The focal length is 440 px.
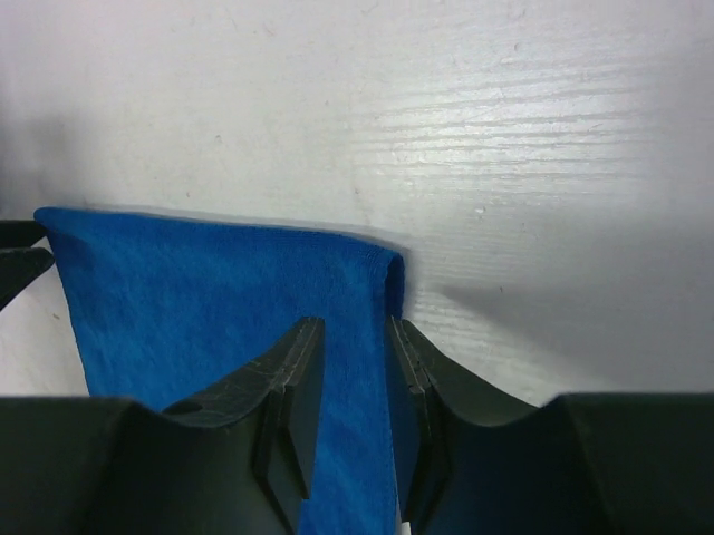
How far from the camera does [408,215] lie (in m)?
0.168

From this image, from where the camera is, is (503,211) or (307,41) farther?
(307,41)

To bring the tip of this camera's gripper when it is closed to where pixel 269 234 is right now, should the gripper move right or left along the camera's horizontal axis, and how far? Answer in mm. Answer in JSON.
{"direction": "left", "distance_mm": 37}

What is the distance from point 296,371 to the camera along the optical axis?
0.308 feet

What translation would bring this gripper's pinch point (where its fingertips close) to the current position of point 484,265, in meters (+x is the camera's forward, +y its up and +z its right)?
(0.006, 0.019, 0.049)

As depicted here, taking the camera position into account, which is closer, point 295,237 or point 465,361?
point 465,361

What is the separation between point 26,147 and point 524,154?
35.8 cm

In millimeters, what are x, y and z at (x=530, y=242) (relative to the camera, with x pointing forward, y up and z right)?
(145, 8, 58)

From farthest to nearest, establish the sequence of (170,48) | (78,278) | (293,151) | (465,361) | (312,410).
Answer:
(78,278), (170,48), (293,151), (465,361), (312,410)

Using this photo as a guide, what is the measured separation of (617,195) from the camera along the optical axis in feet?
0.423

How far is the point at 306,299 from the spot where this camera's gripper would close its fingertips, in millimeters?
54

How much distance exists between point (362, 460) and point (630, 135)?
0.169 metres

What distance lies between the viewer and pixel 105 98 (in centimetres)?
25.8

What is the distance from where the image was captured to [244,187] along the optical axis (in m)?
0.211

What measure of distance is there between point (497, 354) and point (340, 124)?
107 mm

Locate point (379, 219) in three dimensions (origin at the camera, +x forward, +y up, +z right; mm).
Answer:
(175, 19, 10)

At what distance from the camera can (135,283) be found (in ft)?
0.898

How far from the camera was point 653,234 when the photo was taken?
126 mm

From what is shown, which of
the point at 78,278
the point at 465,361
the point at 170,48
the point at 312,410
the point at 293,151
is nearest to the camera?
the point at 312,410

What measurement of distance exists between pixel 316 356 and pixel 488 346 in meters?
0.073

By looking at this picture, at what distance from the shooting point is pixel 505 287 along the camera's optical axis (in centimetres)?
15.3

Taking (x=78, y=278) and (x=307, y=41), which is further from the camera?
(x=78, y=278)

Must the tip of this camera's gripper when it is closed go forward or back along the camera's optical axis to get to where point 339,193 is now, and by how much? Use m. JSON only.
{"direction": "forward", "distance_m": 0.033}

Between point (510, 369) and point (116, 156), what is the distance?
250 millimetres

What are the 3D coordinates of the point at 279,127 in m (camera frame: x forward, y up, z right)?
(0.192, 0.061, -0.033)

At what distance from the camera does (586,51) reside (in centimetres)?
12.5

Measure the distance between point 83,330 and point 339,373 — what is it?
240mm
